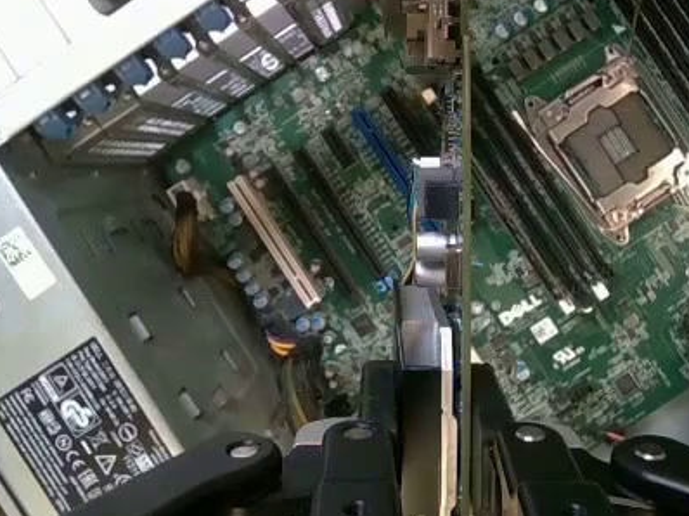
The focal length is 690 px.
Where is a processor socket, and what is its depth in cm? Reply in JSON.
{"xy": [605, 135], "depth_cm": 39.5}
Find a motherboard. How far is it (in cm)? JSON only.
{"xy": [662, 227], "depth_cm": 39.6}
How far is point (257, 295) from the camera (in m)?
0.40
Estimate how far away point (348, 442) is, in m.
0.11
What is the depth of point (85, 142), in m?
0.30
